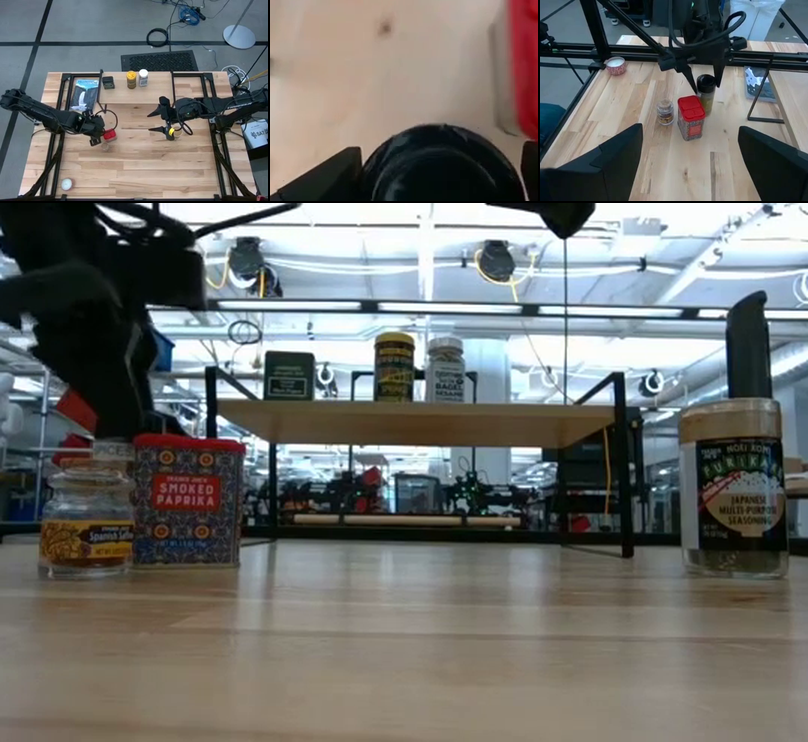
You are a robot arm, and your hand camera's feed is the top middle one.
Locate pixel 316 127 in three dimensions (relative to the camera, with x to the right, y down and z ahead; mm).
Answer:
(-50, 15, 205)

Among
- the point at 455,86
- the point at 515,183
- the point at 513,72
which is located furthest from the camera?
the point at 455,86

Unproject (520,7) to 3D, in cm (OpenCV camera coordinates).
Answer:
(3.7, -2.9, 11.0)

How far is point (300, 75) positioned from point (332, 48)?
0.024m

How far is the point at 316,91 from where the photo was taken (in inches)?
8.12

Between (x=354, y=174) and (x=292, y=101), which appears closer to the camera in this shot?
(x=354, y=174)

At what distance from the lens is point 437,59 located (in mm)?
196

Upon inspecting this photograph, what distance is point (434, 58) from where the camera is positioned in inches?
7.75

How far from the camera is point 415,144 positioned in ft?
0.306

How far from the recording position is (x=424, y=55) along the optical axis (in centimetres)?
19.8

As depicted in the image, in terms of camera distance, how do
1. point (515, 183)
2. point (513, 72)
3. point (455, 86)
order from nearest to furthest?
point (515, 183), point (513, 72), point (455, 86)

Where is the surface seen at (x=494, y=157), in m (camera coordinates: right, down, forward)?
(0.024, 0.015, 0.092)

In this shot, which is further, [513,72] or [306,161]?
[306,161]

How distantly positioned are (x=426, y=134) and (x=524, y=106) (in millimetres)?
35

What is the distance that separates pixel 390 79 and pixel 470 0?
0.204ft

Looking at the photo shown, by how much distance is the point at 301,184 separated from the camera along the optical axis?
78mm

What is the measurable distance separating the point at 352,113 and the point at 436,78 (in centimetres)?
5.1

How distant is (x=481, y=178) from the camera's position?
90 millimetres

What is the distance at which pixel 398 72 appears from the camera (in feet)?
0.654

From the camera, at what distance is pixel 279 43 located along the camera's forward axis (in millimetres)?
212

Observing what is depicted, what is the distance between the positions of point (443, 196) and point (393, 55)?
0.400 feet

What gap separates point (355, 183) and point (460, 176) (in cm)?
2.8
